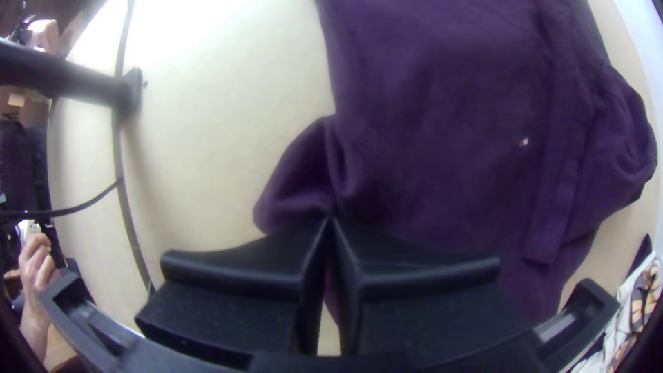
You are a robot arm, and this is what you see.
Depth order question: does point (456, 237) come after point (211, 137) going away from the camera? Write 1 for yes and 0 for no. 0
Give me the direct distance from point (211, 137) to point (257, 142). The distance is about 3.5 cm.
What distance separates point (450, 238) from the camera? Roughly 11.7 cm.
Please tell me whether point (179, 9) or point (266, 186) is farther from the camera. Looks like point (179, 9).
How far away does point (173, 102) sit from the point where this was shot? I'd say 14.7 cm.
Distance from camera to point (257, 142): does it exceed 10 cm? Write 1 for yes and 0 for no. 1
